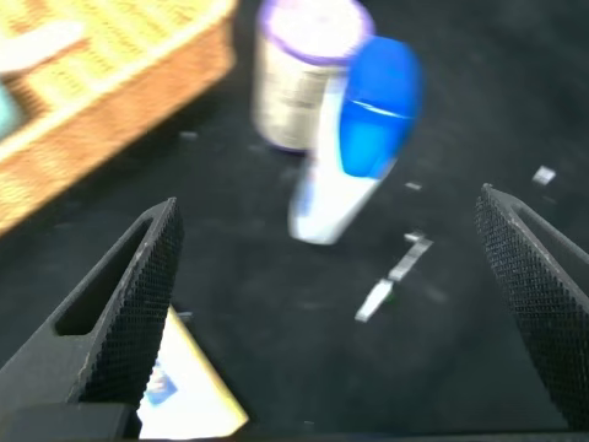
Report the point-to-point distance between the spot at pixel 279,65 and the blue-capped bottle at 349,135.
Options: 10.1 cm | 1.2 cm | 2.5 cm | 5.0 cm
10.1 cm
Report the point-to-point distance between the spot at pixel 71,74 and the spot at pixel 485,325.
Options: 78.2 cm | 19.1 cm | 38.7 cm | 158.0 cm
38.7 cm
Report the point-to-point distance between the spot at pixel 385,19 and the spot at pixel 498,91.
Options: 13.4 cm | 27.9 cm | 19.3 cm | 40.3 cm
13.4 cm
